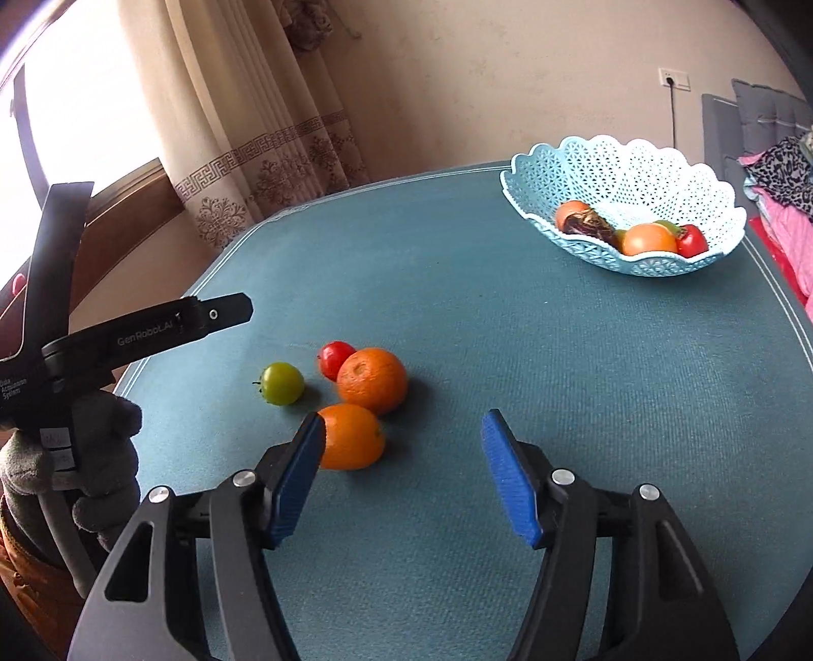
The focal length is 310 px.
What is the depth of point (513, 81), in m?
0.914
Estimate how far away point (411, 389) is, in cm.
18.3
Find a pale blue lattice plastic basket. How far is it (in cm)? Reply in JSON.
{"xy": [636, 182], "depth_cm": 22.8}
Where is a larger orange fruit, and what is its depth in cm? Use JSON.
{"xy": [371, 380], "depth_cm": 15.9}
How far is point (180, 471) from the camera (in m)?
0.183
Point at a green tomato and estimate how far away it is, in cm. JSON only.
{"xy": [280, 382], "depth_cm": 19.1}
